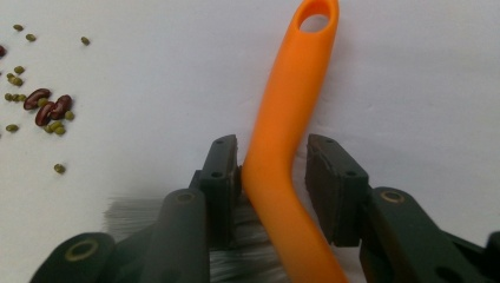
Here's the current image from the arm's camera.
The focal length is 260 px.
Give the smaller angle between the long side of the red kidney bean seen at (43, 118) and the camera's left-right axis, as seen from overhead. ~81°
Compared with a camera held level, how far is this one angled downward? ~65°
